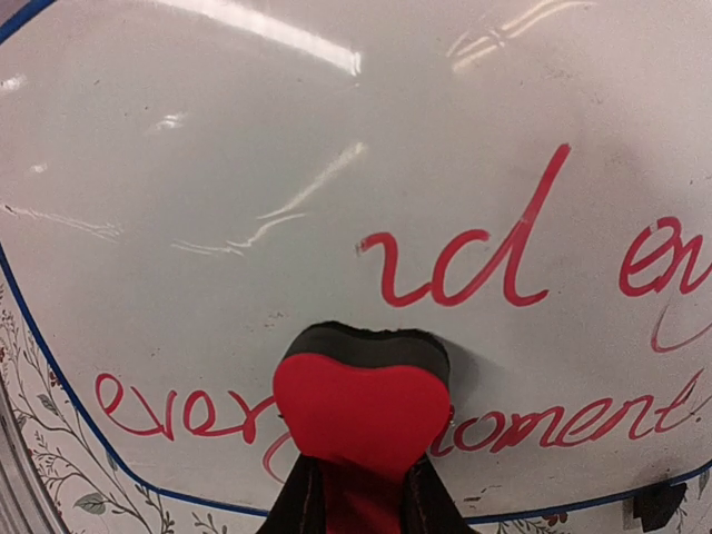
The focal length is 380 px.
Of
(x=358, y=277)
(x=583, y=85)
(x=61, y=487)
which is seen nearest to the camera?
(x=583, y=85)

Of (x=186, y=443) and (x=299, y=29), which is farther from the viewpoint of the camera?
(x=186, y=443)

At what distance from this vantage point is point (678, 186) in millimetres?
64

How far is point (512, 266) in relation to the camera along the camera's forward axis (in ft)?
0.258

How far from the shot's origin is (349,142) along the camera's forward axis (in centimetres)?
7.2

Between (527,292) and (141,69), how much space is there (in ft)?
0.334

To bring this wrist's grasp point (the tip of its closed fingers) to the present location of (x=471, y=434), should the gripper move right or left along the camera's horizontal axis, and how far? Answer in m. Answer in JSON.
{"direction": "right", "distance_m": 0.033}

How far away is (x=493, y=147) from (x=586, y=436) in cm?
9.8

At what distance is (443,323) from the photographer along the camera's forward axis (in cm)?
8.7

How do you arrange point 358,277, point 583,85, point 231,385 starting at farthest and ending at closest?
point 231,385 → point 358,277 → point 583,85

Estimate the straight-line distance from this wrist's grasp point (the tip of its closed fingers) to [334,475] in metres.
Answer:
0.015

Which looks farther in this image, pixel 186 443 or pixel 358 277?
pixel 186 443

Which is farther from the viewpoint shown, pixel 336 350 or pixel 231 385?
pixel 231 385

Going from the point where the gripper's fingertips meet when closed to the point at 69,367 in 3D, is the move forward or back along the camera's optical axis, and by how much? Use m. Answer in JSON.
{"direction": "forward", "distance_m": 0.025}

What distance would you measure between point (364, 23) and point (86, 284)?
0.106 metres

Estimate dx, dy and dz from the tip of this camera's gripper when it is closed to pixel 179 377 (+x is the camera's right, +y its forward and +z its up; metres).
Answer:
(-0.058, 0.015, 0.016)

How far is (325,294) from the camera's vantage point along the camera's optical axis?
0.288 ft

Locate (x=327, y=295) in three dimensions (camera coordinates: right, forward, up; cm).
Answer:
(-0.7, 8.8, -0.7)

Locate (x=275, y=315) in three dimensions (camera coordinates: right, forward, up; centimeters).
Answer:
(-2.1, 9.2, -1.2)

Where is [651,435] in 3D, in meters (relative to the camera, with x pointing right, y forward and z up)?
(0.106, 0.098, -0.061)

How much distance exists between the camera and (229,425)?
116 mm

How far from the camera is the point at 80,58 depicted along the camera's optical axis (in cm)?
6.7

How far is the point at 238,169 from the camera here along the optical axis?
77mm

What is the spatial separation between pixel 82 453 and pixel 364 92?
26.4cm

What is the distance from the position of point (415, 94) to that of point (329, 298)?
0.049m

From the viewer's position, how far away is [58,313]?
10.6 centimetres

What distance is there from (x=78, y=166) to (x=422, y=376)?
0.330 ft
